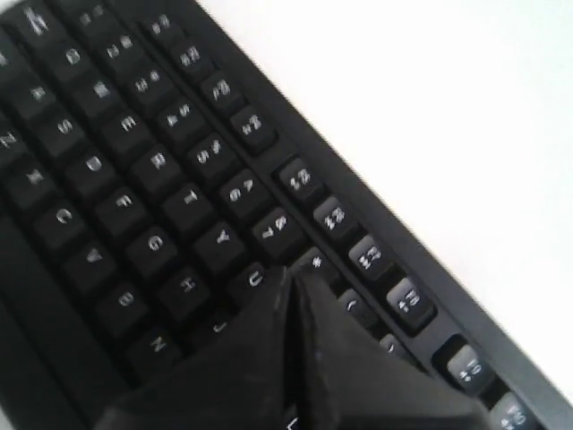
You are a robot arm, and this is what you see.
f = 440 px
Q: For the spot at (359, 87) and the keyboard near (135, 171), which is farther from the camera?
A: It's the spot at (359, 87).
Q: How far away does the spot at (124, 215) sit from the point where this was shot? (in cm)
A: I'd say 15.8 cm.
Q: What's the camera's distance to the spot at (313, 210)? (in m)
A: About 0.159 m from the camera.
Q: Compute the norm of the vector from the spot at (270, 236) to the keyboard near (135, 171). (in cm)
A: ~5.5 cm
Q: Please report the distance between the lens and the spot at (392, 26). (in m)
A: 0.212 m from the camera.
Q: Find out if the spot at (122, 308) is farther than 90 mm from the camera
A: yes
